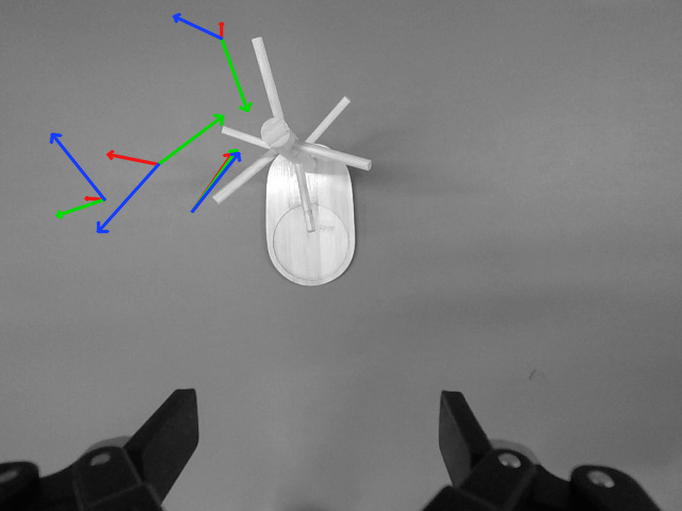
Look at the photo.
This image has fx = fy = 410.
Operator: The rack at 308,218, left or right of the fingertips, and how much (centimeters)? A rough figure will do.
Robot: 3 centimetres to the left.
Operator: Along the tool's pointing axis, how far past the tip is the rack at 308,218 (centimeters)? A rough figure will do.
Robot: 31 centimetres.
